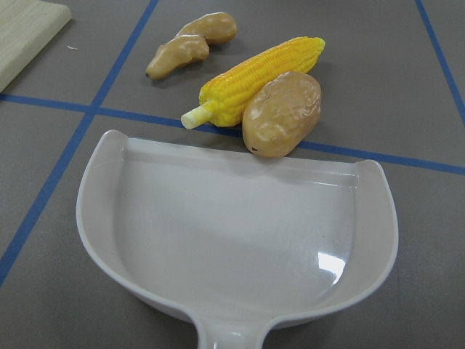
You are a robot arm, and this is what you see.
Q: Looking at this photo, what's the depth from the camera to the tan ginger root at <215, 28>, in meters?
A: 0.39 meters.
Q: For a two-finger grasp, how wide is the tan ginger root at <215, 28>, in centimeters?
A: 4 centimeters.
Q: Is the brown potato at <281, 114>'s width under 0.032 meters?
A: No.
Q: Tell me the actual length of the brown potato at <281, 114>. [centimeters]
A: 9 centimeters.
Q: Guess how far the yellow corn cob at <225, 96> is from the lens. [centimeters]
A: 30 centimeters.
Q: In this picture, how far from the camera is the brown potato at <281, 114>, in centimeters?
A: 28 centimeters.
